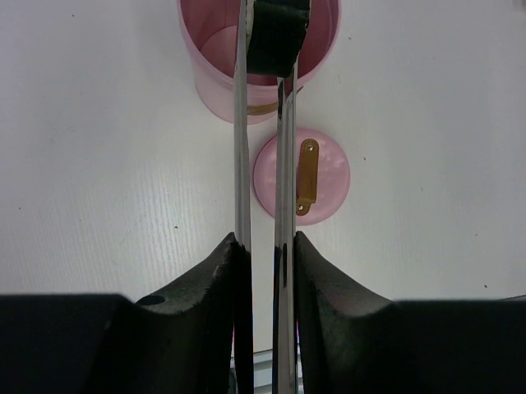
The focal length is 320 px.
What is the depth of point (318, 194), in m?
0.352
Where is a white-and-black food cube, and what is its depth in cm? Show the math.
Position in the image: (279, 33)
Opposite edges: (250, 34), (303, 40)
Span in pixels = √((303 − 250)² + (40 − 34)²) = 53 px
True span ≈ 2.3 cm
Distance from the camera = focal length × true span ÷ span in pixels = 320 × 2.3 ÷ 53 = 13.9 cm
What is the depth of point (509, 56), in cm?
39.3
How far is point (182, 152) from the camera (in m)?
0.348
